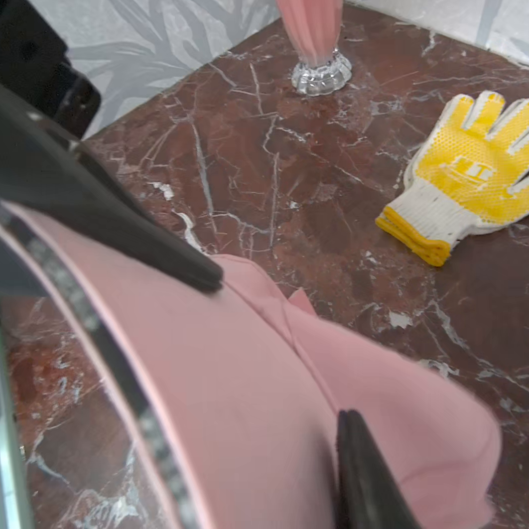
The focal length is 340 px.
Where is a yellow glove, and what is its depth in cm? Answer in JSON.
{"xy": [471, 191], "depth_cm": 34.7}
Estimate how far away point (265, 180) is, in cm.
43.5
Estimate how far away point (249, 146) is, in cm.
47.6
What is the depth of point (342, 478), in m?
0.071
